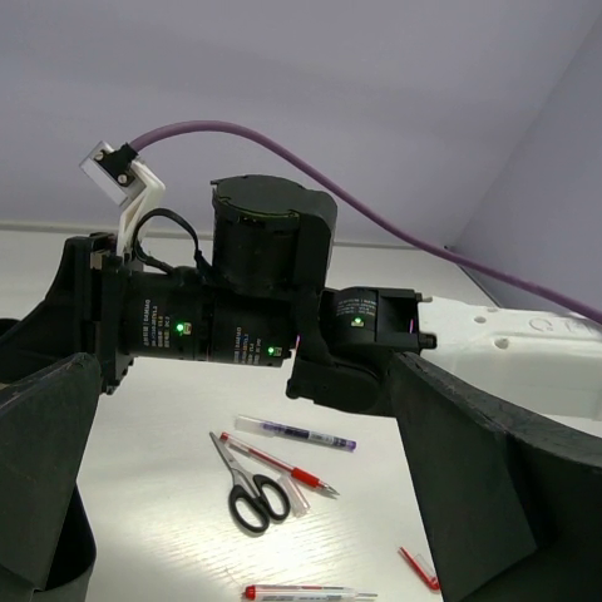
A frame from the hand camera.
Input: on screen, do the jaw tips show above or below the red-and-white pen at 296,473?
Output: above
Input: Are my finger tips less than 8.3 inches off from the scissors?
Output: no
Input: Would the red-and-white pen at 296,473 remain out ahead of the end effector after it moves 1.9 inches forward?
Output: yes
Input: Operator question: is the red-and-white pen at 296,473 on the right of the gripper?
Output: yes
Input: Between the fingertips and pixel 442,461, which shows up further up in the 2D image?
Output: the fingertips
